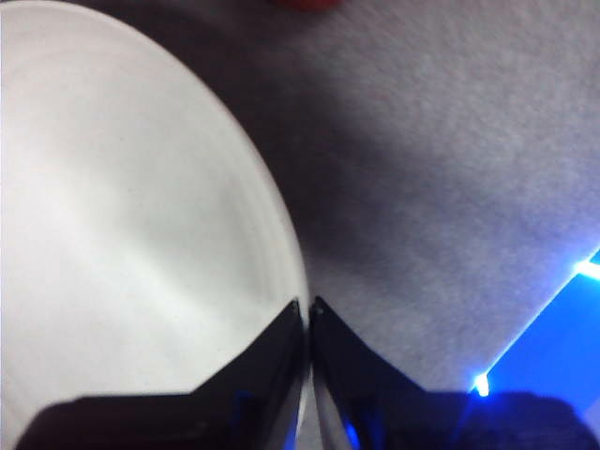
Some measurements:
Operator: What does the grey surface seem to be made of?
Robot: Fabric or felt
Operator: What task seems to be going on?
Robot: The gripper seems to be grasping a plate by its rim.
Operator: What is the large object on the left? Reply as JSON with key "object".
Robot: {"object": "white plate"}
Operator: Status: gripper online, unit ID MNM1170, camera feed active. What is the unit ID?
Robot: The unit ID is MNM1170.
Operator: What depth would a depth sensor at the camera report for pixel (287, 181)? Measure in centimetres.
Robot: 18.8 centimeters
